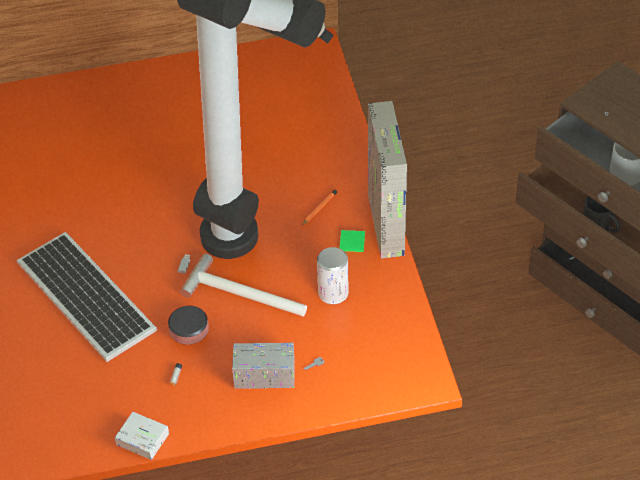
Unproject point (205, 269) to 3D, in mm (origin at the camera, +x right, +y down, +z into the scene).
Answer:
(-253, 65, 3355)

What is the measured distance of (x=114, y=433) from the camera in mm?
3101

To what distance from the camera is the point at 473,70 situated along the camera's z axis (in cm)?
498.6

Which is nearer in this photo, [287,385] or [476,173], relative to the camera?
[287,385]

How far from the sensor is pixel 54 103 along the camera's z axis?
3736 millimetres

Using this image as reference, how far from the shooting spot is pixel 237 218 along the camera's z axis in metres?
3.303

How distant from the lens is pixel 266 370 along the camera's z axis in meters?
3.116

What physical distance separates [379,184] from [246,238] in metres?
0.347

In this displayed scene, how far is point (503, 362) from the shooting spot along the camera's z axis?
421.6cm

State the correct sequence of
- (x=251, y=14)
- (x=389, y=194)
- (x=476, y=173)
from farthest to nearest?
(x=476, y=173) > (x=389, y=194) > (x=251, y=14)

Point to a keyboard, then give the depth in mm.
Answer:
(86, 296), 3315 mm

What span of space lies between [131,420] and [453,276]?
1.562 metres

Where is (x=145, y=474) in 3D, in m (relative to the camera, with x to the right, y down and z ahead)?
(-0.460, 0.618, 4.010)

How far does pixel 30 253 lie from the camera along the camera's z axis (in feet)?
11.167

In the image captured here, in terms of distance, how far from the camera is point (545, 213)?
399.7 centimetres

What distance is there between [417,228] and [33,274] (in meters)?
1.505

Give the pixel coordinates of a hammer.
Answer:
[235,288]

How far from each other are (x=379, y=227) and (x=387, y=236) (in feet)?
0.090

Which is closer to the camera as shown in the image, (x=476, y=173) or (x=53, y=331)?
(x=53, y=331)
